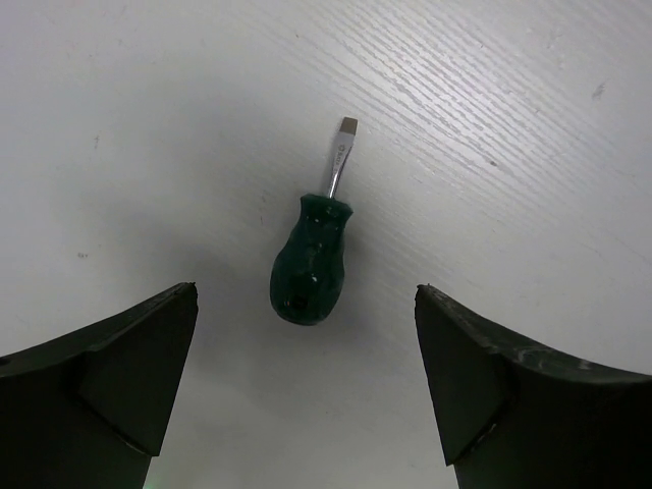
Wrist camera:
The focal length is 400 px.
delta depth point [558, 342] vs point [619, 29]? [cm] 4.1 centimeters.
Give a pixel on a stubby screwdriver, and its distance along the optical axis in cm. [313, 263], 17.7 centimeters
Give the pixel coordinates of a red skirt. I can't tell, because I don't see any red skirt.
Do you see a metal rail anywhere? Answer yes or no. No.
